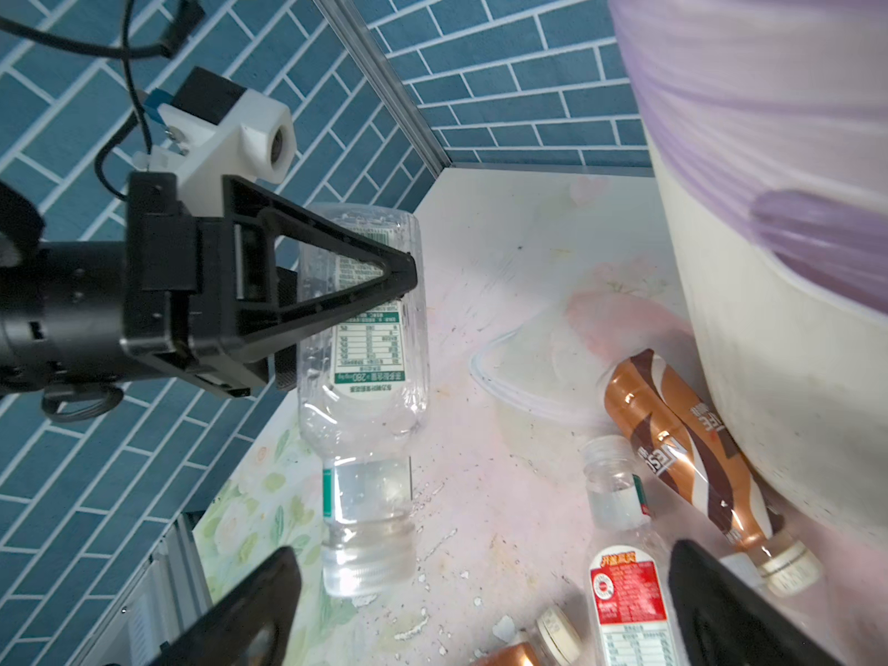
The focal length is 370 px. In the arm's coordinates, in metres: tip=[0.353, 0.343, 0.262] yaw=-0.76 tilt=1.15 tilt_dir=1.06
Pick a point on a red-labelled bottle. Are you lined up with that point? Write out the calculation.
Red-labelled bottle: at (624, 600)
Going straight down, the gripper lands at: (627, 603)
Error right in the picture ≈ -0.001 m
Error up in the picture ≈ 0.001 m
Picture right, in the arm's axes = (cos(yaw), sin(yaw)) = (cos(-0.76), sin(-0.76)) = (0.725, -0.689)
Picture up, in the arm's axes = (-sin(yaw), cos(yaw)) = (0.689, 0.725)
Move = error right × picture right + error up × picture up = -0.001 × (0.725, -0.689) + 0.001 × (0.689, 0.725) = (0.000, 0.001) m
Target = tip + move = (0.353, 0.343) + (0.000, 0.001) = (0.353, 0.344) m
Length of the move = √(0.000² + 0.001²) = 0.001 m
Lined up (within 0.02 m)? 0.001 < 0.02, so yes
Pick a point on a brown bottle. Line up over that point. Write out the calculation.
Brown bottle: at (682, 439)
Going straight down, the gripper lands at: (627, 603)
Error right in the picture ≈ 0.057 m
Error up in the picture ≈ 0.087 m
Picture right, in the arm's axes = (cos(yaw), sin(yaw)) = (cos(-0.76), sin(-0.76)) = (0.725, -0.689)
Picture up, in the arm's axes = (-sin(yaw), cos(yaw)) = (0.689, 0.725)
Move = error right × picture right + error up × picture up = 0.057 × (0.725, -0.689) + 0.087 × (0.689, 0.725) = (0.101, 0.024) m
Target = tip + move = (0.353, 0.343) + (0.101, 0.024) = (0.454, 0.367) m
Length of the move = √(0.101² + 0.024²) = 0.104 m
Already lined up (within 0.02 m)? 0.104 ≥ 0.02, so no
